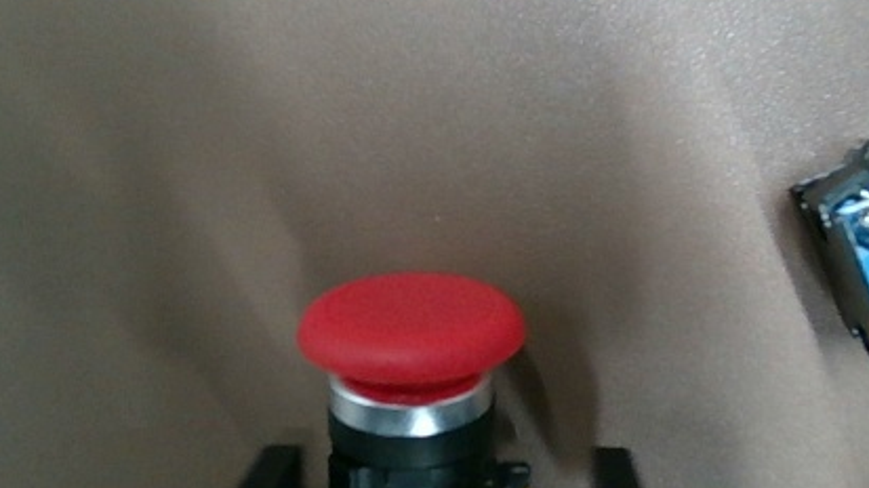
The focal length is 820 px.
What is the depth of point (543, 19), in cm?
15.0
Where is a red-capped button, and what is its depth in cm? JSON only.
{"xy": [409, 337], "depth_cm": 13.2}
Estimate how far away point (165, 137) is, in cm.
15.7
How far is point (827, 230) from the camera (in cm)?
13.7
